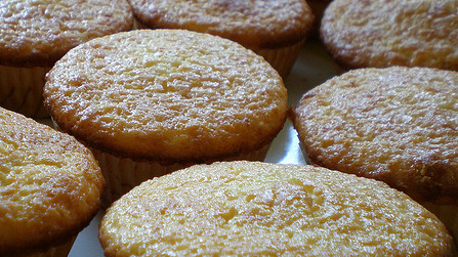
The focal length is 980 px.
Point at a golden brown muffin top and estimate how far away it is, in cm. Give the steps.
Pixel: (278, 236)
Edge pixels: (102, 223), (450, 251)
Size in pixels = √((450 - 102)² + (251 - 223)²) = 349 px
True size ≈ 7.6 cm
Distance from the camera = focal length · true size / size in pixels = 980 · 7.6 / 349 = 21.3 cm
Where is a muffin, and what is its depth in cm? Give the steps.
Pixel: (165, 102)
Edge pixels: (44, 102), (286, 102)
Size in pixels = 286 - 44 = 242 px
True size ≈ 6.6 cm
Distance from the camera = focal length · true size / size in pixels = 980 · 6.6 / 242 = 26.7 cm
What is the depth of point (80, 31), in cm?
30.4
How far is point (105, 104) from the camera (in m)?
0.262
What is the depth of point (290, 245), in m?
0.208
